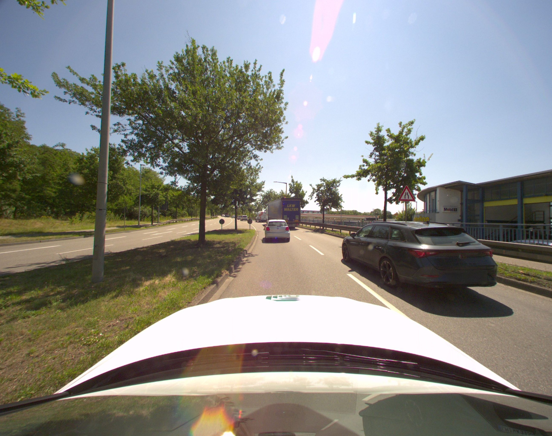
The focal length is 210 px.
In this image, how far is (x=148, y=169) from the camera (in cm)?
1100

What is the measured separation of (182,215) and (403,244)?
245 ft

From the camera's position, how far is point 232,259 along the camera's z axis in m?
6.81

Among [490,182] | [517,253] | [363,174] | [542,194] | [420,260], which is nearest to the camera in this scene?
[420,260]

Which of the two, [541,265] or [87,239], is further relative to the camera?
[87,239]

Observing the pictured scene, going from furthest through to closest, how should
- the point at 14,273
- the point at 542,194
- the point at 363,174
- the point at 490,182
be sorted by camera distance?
the point at 490,182, the point at 542,194, the point at 363,174, the point at 14,273

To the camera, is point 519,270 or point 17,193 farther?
point 17,193

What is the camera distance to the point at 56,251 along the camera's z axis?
10164 mm

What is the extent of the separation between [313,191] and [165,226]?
25551 millimetres

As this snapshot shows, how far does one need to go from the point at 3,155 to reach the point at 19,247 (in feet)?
17.9

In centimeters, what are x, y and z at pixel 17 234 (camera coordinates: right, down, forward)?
(-2217, 146, 1747)

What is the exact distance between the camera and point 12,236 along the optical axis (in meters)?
16.4

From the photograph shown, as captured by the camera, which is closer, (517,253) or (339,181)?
(517,253)

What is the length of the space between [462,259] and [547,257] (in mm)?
2685

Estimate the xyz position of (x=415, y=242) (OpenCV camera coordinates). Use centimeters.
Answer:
(265, 49, 403)

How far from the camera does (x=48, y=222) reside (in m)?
25.6

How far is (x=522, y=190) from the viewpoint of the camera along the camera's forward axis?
17318mm

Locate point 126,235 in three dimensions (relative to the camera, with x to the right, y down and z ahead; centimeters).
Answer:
(-1485, 179, 1997)

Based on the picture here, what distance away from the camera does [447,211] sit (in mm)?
22532

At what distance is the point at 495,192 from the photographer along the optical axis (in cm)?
1941

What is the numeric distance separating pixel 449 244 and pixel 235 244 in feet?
30.2

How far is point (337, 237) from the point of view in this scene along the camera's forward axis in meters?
15.9

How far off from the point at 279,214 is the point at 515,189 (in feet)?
74.6
